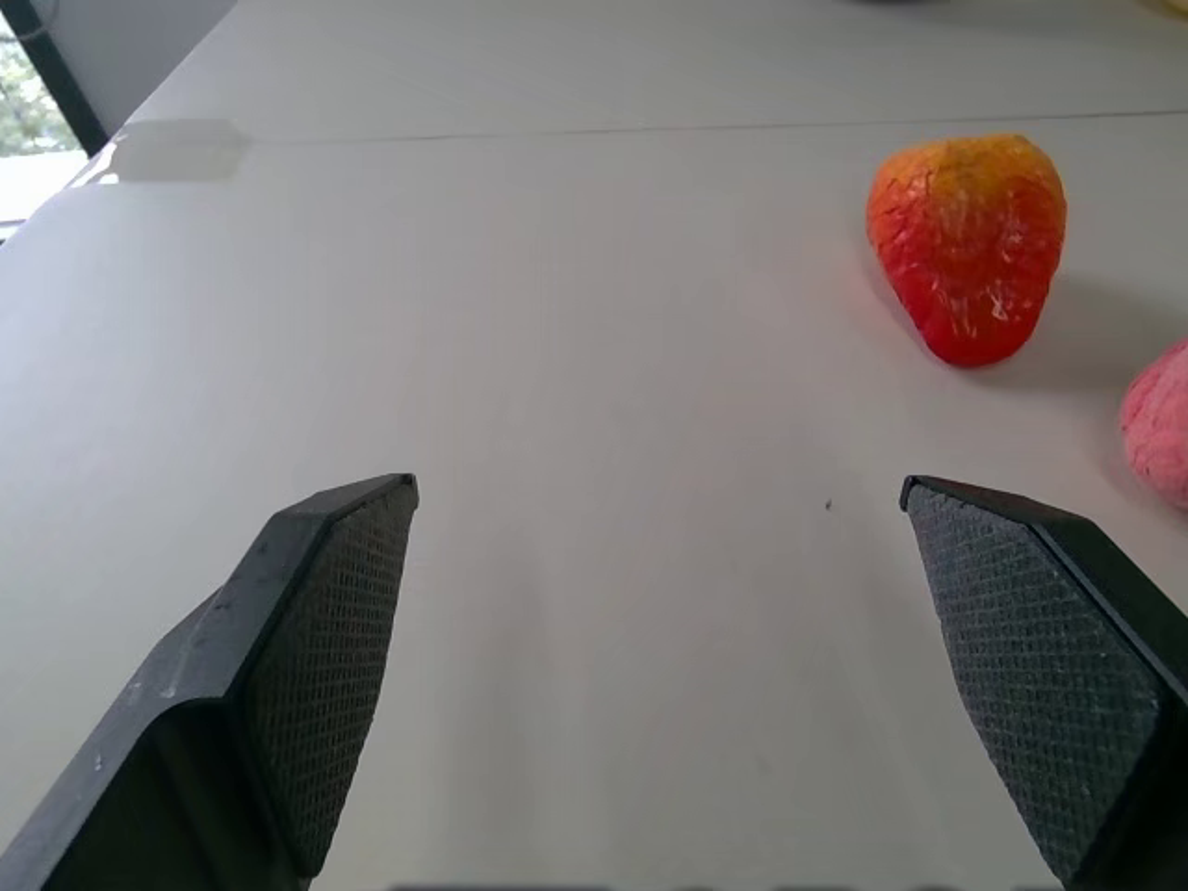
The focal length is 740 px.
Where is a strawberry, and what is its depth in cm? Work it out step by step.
Pixel: (968, 238)
Endpoints: (954, 140), (991, 364)
Size in the image = √((991 − 954)² + (364 − 140)²) = 227 px
Physical size ≈ 6.5 cm
Distance from the camera = focal length × physical size ÷ size in the image = 740 × 6.5 ÷ 227 = 21.2 cm
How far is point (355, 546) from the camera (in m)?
0.08
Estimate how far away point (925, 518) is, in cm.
9.8
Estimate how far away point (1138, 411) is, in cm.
18.2
